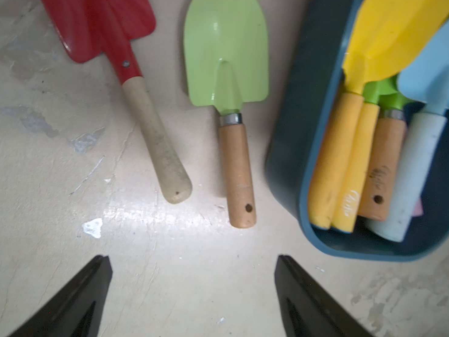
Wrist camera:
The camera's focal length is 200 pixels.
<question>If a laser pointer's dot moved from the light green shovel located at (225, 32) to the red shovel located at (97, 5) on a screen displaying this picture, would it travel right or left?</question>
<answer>left</answer>
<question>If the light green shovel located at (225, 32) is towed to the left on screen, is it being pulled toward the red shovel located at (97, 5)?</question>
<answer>yes</answer>
